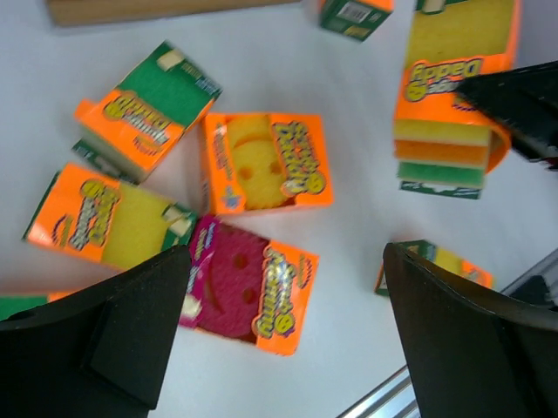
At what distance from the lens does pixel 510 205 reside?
1.831 feet

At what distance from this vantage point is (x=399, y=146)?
0.933 ft

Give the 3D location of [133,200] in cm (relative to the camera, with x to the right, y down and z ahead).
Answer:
(-13.1, -0.8, 29.6)

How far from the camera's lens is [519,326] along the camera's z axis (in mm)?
62

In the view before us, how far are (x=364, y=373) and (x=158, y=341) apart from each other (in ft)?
1.176

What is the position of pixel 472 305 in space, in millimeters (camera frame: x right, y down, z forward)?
(45, 23, 80)

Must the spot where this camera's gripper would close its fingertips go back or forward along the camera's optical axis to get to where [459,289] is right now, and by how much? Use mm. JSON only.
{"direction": "back", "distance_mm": 58}

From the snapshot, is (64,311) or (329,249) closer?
(64,311)

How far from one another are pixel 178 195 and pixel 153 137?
7.1 centimetres

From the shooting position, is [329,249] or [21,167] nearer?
[21,167]

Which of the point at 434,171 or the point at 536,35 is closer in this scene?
the point at 434,171

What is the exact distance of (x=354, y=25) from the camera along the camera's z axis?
45.3cm

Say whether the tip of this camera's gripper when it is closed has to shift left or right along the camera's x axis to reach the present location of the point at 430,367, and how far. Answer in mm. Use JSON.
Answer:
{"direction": "right", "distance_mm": 43}

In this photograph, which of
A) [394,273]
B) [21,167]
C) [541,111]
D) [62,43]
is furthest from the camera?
[62,43]

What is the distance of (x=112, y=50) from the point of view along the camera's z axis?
35.3 centimetres

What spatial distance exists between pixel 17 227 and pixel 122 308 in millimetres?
283

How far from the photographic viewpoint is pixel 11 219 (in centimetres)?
29.8

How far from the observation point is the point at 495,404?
0.072 metres

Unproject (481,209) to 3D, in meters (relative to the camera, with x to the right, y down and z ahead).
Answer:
(0.311, 0.000, 0.530)

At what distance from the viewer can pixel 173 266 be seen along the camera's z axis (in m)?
0.131

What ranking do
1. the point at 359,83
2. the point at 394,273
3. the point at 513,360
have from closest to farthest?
1. the point at 513,360
2. the point at 394,273
3. the point at 359,83

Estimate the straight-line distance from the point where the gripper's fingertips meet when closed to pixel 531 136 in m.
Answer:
0.192

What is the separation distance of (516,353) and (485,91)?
8.93 inches

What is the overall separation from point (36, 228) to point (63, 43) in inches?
7.73

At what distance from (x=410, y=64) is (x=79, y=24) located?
323 mm

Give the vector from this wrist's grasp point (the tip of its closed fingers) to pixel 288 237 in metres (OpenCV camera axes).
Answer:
(0.005, 0.013, 0.247)

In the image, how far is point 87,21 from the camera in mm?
339
